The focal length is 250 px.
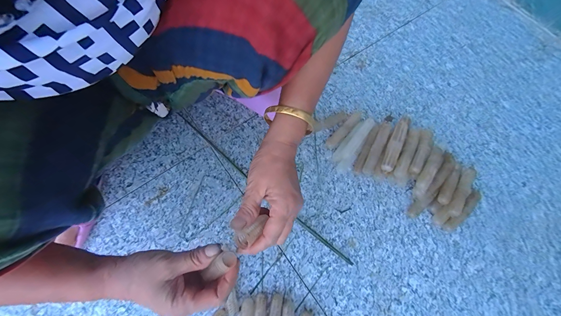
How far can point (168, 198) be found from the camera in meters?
0.433

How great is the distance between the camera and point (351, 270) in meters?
0.403

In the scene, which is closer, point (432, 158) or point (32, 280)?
point (32, 280)

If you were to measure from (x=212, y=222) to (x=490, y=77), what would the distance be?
658 millimetres

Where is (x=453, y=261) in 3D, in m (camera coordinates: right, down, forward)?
(0.287, 0.171, 0.415)

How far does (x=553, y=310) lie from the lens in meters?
0.398

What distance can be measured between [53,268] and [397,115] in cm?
55.7

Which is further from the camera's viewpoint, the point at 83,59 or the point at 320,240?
the point at 320,240

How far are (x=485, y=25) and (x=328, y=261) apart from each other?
0.670m

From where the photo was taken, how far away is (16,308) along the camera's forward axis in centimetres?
37.3

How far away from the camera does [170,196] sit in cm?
43.4

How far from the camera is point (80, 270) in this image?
240 millimetres

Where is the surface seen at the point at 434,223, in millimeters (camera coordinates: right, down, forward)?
(265, 112, 432)

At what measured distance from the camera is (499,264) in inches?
16.40

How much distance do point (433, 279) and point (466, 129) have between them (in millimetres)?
298

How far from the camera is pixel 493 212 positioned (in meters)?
0.448

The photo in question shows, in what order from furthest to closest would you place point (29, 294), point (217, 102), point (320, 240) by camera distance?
point (217, 102) > point (320, 240) > point (29, 294)

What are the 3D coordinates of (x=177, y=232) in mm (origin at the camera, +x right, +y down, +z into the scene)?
(-170, 123, 415)

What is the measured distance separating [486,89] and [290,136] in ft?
1.697

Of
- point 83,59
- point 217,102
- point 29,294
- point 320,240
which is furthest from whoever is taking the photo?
point 217,102

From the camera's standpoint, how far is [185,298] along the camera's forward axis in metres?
0.237

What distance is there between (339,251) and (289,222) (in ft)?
0.624

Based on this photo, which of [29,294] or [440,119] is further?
[440,119]
